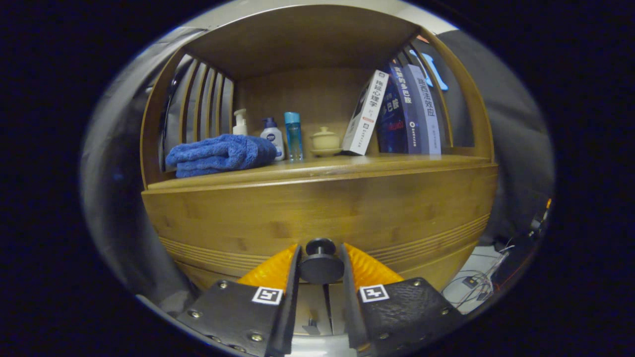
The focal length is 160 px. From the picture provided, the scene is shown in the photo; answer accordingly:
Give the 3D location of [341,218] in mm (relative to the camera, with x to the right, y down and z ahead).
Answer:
(18, 33, 137)

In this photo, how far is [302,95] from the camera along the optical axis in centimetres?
44.9

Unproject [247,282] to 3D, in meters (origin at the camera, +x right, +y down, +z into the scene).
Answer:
(-0.045, 0.068, 0.074)

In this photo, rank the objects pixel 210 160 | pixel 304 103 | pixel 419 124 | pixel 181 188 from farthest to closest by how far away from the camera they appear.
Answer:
pixel 304 103, pixel 419 124, pixel 210 160, pixel 181 188

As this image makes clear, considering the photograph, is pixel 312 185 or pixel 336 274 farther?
pixel 312 185

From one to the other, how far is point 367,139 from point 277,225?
0.262 meters

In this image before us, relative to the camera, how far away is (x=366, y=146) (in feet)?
1.015

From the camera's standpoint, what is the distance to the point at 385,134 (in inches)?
15.91

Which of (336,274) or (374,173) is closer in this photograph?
(336,274)

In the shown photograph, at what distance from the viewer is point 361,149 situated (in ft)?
1.021

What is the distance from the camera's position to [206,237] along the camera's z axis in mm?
141

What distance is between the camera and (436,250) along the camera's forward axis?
14.7cm

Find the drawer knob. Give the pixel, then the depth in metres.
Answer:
(320,263), 0.105 metres

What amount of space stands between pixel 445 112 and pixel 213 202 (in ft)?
1.342

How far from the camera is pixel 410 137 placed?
0.292m

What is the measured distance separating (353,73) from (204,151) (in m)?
0.547

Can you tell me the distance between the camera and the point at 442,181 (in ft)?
0.439

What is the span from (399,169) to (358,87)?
0.483m
